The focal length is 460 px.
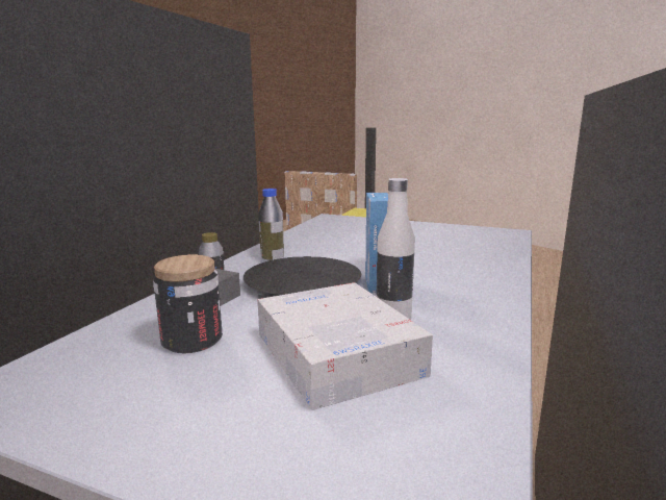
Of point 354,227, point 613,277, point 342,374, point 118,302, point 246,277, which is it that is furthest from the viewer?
point 354,227

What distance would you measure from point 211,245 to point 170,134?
0.488 metres

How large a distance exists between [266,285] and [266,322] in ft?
0.808

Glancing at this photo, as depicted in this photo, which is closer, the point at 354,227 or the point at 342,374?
the point at 342,374

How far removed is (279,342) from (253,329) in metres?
0.130

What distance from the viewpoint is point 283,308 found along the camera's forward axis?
0.668m

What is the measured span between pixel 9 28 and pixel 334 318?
799 millimetres

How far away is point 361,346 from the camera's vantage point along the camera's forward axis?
0.558m

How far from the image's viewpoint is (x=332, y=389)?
54.1 centimetres

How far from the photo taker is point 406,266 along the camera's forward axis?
73.2 cm

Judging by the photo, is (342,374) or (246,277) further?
(246,277)

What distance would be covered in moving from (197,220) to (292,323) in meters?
0.868

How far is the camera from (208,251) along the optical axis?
0.916m

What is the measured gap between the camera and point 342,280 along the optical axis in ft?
3.053

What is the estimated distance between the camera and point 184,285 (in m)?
0.635

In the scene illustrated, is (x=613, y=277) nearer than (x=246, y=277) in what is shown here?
Yes

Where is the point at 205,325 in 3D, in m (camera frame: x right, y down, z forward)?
(-0.182, 0.108, 0.663)

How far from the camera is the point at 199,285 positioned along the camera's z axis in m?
0.644

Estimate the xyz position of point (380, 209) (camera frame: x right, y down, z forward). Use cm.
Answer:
(8.6, -7.3, 84.2)

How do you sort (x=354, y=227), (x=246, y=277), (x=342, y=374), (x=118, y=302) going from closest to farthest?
(x=342, y=374) < (x=246, y=277) < (x=118, y=302) < (x=354, y=227)

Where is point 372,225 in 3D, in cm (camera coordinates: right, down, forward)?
(7.1, -4.5, 85.0)

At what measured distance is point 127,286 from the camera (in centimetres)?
116.6

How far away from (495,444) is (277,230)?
67.1cm
